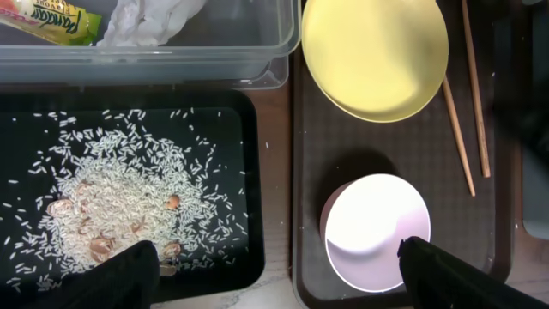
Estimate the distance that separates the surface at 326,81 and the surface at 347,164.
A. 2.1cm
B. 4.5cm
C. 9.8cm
C
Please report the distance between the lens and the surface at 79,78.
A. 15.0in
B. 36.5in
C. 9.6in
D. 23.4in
C
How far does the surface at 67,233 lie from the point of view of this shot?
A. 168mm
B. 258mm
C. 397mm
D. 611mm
B
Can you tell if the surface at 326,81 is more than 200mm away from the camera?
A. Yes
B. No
A
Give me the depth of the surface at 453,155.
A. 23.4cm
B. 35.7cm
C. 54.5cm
B
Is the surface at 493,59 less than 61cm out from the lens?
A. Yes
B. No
A
